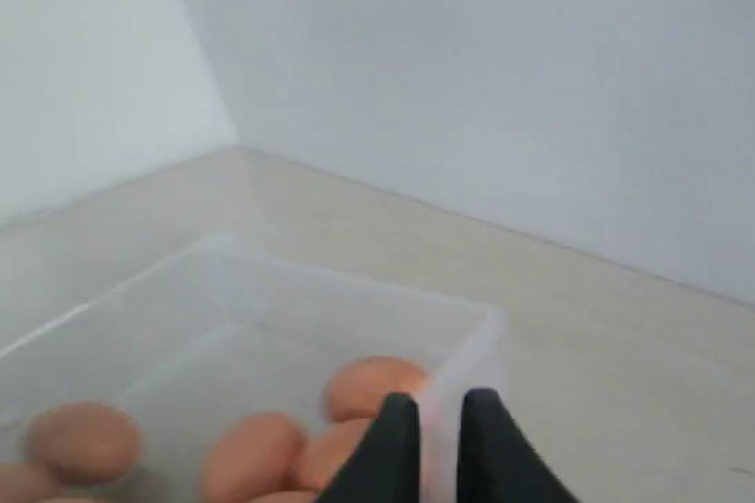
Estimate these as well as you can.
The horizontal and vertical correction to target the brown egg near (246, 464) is 8.0 cm left and 11.3 cm down.
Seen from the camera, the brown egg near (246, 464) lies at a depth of 29.2 cm.
